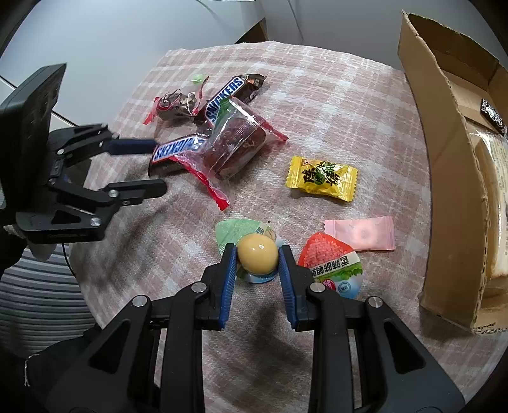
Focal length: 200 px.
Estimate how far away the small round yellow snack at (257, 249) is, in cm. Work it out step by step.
True span ≈ 2.5 cm
Endpoints: (257, 233), (257, 274)
Span in pixels = 274 − 233 = 41 px
Depth = focal length × true span / span in pixels = 200 × 2.5 / 41 = 12.2 cm
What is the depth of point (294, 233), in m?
0.128
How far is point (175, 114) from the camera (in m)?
0.185
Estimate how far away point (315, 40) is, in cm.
46.3
